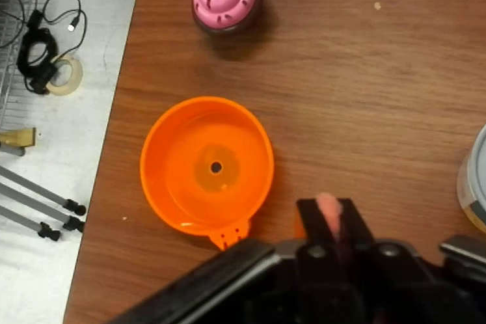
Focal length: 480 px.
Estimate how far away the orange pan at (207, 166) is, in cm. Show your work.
Real size ≈ 8.9 cm
Edges: (176, 228), (237, 104)
Apparent size = √((237 − 176)² + (228 − 104)²) = 138 px
Distance from the camera = focal length × real size / apparent size = 480 × 8.9 / 138 = 31.0 cm
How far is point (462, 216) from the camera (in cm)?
28.1
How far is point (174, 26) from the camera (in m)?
0.364
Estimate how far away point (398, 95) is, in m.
0.303
